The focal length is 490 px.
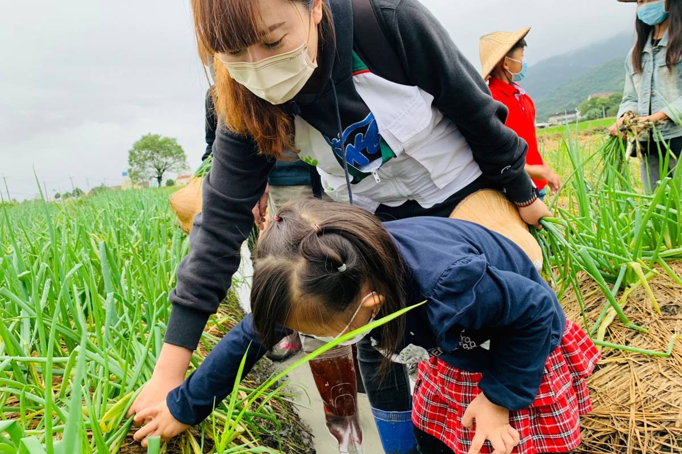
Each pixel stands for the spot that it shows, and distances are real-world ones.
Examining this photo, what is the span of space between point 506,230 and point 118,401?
100 cm

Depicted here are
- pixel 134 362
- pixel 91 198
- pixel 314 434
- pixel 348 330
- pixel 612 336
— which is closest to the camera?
pixel 348 330

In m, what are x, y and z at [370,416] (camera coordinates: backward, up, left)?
(-1.86, -0.73, -0.11)

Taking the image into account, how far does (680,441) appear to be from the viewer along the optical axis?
1.13m

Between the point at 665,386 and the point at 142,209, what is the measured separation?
3.11m

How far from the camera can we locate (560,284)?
167 centimetres

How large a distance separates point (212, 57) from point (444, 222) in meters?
0.66

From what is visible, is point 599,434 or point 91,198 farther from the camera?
point 91,198

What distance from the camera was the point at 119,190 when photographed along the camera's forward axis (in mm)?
5754

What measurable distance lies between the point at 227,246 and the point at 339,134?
395mm

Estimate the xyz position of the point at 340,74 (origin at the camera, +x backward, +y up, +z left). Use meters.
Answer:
(-1.11, 0.35, 0.00)

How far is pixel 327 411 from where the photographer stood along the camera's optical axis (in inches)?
60.5

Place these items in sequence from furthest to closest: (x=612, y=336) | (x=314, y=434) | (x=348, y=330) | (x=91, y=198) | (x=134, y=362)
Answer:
(x=91, y=198) → (x=314, y=434) → (x=612, y=336) → (x=134, y=362) → (x=348, y=330)

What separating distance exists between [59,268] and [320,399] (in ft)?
3.49

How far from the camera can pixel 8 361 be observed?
953 millimetres

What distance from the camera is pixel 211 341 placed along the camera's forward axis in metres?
1.65

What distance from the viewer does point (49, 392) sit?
0.78 metres

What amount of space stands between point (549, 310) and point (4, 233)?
2384 millimetres

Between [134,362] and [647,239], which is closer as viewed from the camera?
[134,362]

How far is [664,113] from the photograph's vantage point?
2.30 m

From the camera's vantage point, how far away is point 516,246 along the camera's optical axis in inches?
47.1

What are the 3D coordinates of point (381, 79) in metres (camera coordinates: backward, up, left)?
(-1.11, 0.34, -0.09)
